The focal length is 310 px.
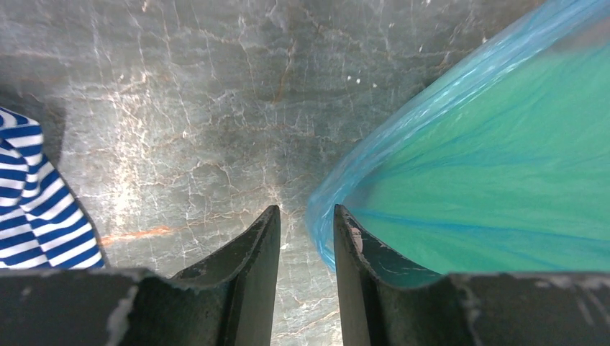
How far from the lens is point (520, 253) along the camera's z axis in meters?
0.254

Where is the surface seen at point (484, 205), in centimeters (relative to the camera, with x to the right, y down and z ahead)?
(14.1, 2.6, 24.9)

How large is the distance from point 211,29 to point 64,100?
0.089m

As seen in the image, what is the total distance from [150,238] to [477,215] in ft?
0.800

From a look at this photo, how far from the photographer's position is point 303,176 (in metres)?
0.224

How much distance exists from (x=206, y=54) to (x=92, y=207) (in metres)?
0.114

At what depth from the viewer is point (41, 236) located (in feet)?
0.561

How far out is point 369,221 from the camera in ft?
0.795

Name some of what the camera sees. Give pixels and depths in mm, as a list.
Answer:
- striped cloth [37, 209]: 166 mm

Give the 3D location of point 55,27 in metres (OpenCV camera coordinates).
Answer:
(-0.130, -0.075, 0.158)

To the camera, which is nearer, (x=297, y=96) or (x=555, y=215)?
(x=297, y=96)

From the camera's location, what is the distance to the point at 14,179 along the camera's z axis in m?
0.157

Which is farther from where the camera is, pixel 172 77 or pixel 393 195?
pixel 393 195

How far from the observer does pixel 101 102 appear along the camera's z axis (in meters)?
0.172

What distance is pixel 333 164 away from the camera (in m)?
0.230

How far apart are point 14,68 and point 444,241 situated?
0.296 metres

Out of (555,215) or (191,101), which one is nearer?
(191,101)

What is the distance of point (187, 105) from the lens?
0.187 meters
